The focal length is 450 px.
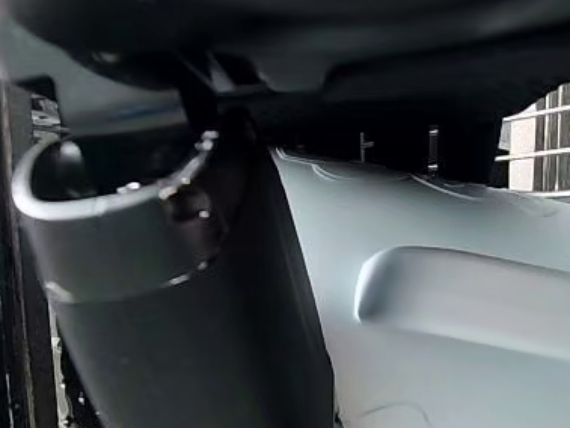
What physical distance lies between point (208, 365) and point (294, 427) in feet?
0.069

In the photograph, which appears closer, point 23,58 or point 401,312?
point 23,58

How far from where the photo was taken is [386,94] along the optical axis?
0.219 feet

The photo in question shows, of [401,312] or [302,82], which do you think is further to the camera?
[401,312]

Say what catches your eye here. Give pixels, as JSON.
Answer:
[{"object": "mug", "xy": [514, 344]}]

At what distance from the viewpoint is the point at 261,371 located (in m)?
0.068

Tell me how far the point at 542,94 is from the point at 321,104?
0.035 meters

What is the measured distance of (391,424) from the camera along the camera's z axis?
0.092 metres

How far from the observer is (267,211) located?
0.071 metres

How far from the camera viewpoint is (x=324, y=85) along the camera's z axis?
63 millimetres

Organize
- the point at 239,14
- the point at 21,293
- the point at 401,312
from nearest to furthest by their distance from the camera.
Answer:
the point at 239,14 < the point at 401,312 < the point at 21,293

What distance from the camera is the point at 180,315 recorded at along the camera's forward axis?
6.2 centimetres

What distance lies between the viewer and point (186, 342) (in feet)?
0.208

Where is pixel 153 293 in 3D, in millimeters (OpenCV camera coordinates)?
(-17, 10, 61)

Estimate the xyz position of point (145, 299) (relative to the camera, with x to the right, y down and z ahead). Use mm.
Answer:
(-18, 11, 61)

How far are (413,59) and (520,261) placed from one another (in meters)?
0.056

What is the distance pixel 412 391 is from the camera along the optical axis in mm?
90

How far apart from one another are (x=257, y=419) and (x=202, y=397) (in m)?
0.010
